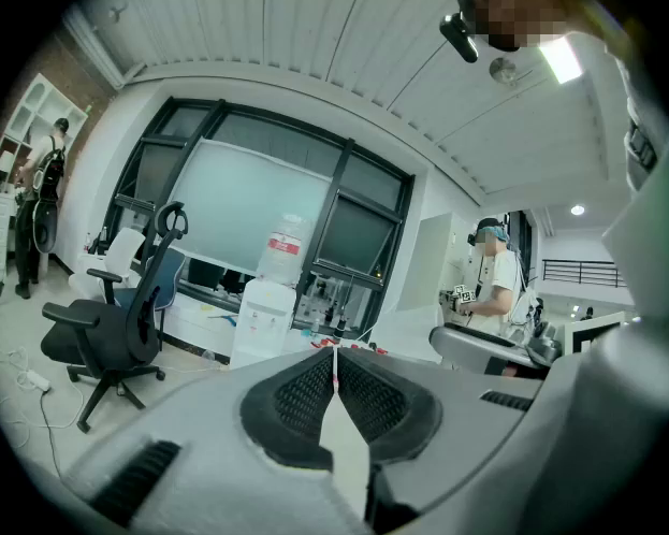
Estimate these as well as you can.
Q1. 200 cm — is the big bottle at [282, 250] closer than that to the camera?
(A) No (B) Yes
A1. (B)

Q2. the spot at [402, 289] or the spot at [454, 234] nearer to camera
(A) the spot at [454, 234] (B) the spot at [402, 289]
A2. (A)

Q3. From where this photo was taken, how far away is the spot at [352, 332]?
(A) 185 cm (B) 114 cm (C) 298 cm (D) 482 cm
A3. (A)

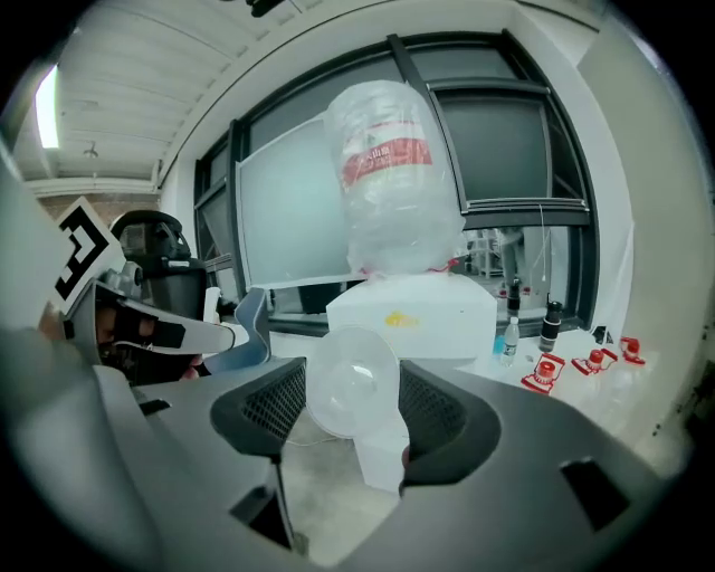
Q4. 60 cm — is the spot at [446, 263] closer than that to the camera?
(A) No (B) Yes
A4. (B)

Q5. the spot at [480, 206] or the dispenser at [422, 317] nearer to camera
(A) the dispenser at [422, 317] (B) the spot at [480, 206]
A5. (A)

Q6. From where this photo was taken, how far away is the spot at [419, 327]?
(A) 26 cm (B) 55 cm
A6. (A)

